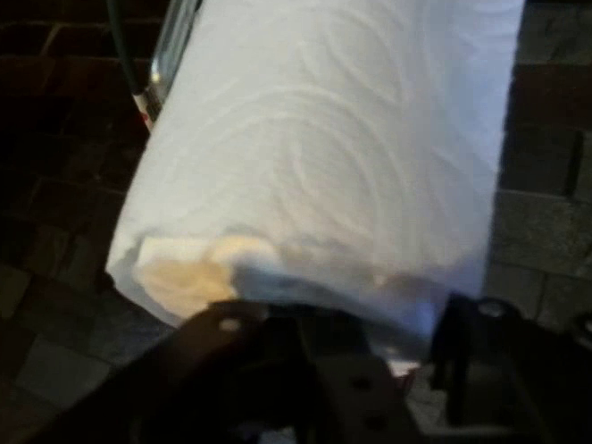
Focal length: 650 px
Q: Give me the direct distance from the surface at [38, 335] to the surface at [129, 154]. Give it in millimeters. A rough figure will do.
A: Approximately 193 millimetres.
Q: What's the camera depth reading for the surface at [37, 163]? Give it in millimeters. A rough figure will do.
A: Approximately 697 millimetres.
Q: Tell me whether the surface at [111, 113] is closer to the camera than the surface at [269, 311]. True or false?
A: False.
